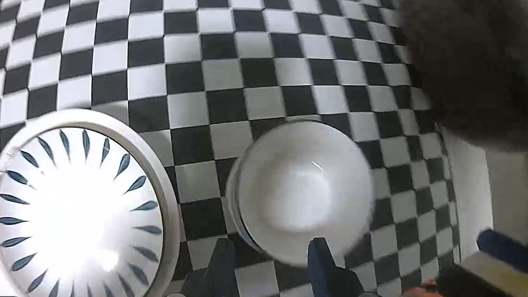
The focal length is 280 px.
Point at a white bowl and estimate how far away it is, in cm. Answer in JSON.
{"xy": [302, 183], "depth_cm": 26.7}
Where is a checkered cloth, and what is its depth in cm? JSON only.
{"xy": [201, 51], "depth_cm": 30.1}
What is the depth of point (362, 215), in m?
0.225
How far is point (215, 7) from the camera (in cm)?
31.4
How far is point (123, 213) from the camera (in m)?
0.233
